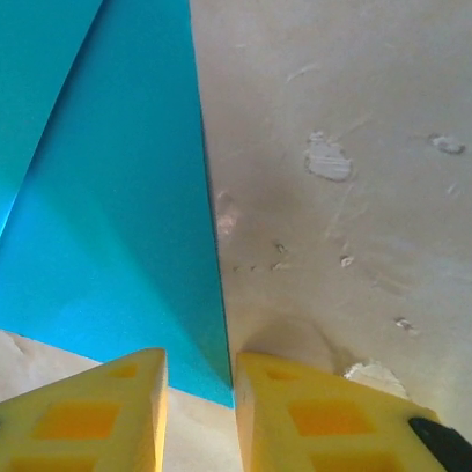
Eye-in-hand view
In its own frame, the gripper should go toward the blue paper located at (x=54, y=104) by 3.1 cm left and 4.9 cm up.
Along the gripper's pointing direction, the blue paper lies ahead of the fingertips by 2.7 cm.
